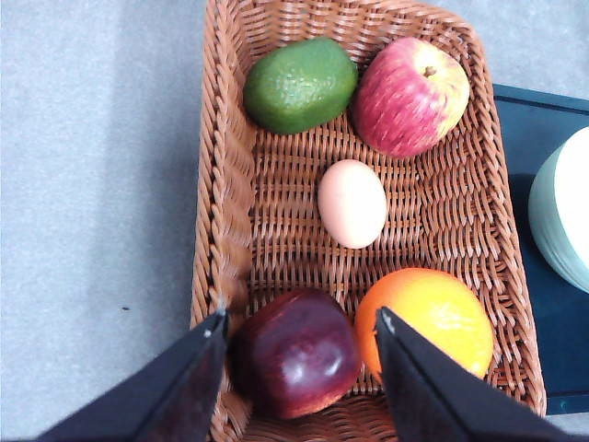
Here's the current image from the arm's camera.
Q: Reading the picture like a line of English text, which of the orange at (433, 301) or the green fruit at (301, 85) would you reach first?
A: the green fruit
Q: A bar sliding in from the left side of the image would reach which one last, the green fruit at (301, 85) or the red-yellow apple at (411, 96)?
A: the red-yellow apple
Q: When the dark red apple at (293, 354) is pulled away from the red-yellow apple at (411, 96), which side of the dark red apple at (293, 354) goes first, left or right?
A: left
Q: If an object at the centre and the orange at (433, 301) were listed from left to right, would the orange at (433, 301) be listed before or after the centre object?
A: after
